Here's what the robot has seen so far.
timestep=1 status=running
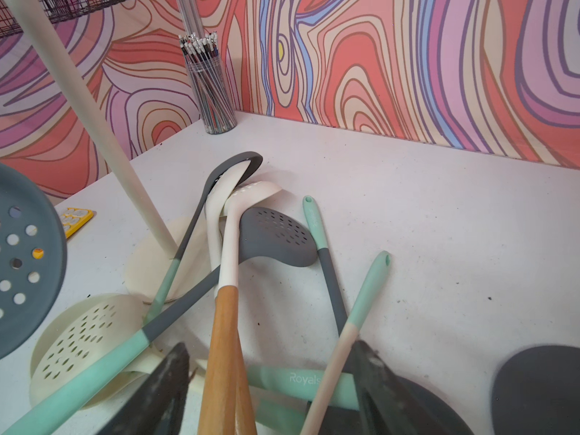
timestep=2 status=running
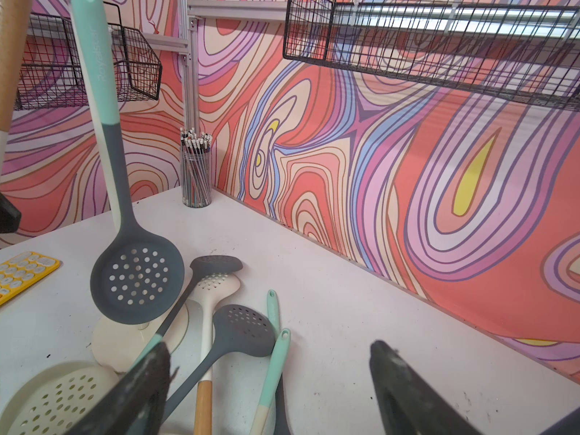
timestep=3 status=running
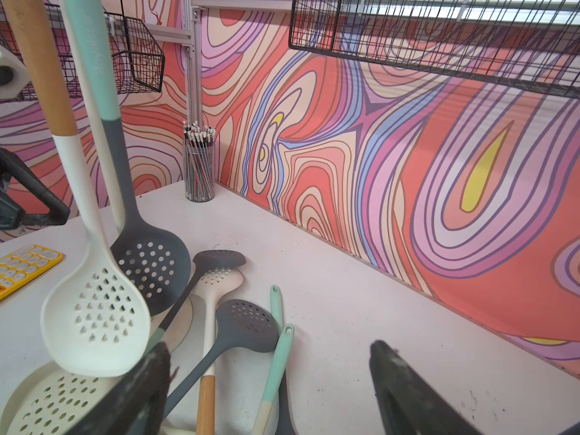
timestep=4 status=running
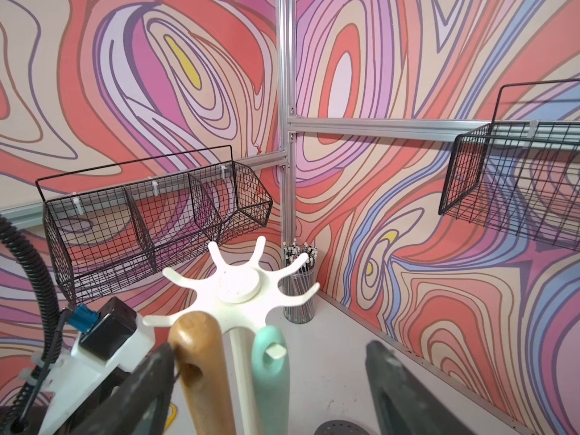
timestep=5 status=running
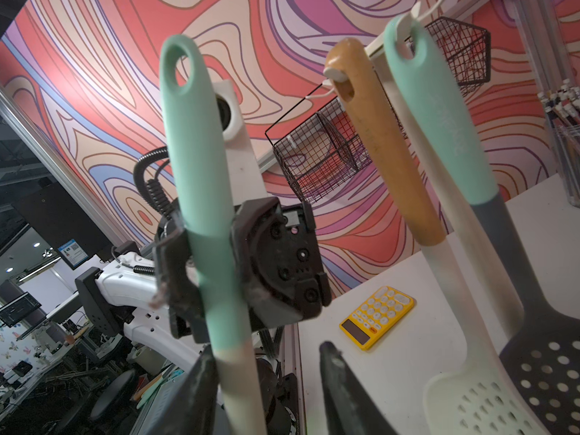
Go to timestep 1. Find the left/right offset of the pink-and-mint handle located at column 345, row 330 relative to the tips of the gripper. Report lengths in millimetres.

70 to the right

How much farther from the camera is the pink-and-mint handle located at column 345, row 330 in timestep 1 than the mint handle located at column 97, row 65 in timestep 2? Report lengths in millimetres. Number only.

42

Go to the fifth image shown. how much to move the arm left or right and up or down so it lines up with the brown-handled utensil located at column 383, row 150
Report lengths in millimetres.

64 to the right and 58 up

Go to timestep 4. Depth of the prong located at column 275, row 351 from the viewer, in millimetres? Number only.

115

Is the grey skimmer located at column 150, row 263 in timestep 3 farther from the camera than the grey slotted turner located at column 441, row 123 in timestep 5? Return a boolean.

True

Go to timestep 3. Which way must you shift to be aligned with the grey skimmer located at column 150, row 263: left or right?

left

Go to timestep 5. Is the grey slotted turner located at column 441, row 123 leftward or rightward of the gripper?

right

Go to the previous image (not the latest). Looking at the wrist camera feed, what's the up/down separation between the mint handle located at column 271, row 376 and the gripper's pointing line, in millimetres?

28 down

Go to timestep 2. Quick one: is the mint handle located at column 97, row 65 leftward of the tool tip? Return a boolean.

True

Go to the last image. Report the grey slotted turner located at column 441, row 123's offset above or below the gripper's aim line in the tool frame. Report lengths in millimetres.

73 up

